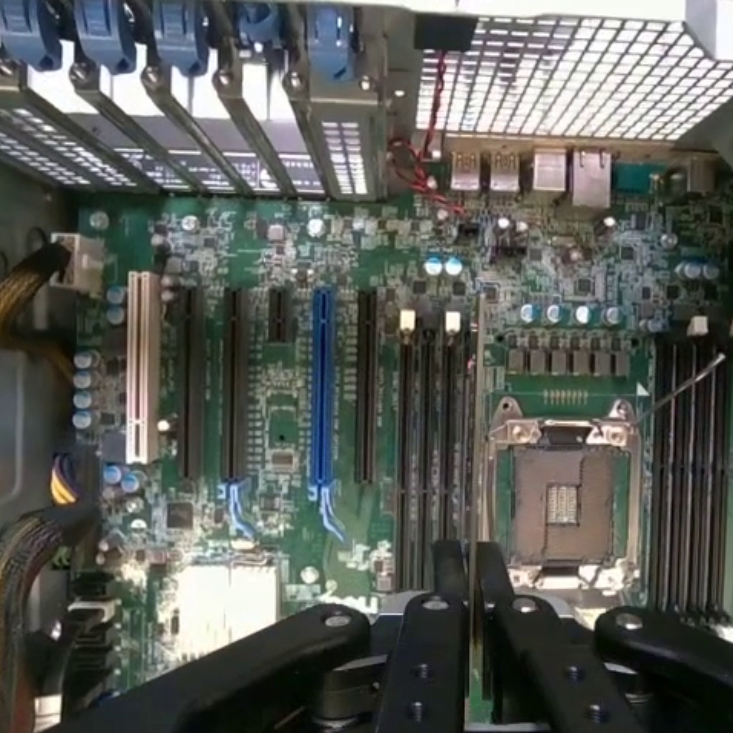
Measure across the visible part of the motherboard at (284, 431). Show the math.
True size ≈ 27.3 cm
Edges: (79, 444), (651, 409)
Size in pixels = √((651 − 79)² + (444 − 409)²) = 573 px
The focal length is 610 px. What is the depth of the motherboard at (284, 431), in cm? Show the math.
Distance from the camera = focal length × true size ÷ size in pixels = 610 × 27.3 ÷ 573 = 29.1 cm
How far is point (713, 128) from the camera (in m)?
0.235
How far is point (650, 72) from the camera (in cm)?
19.2
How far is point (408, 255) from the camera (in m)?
0.287
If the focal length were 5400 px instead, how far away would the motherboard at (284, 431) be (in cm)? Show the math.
Distance from the camera = focal length × true size ÷ size in pixels = 5400 × 27.3 ÷ 573 = 257.3 cm
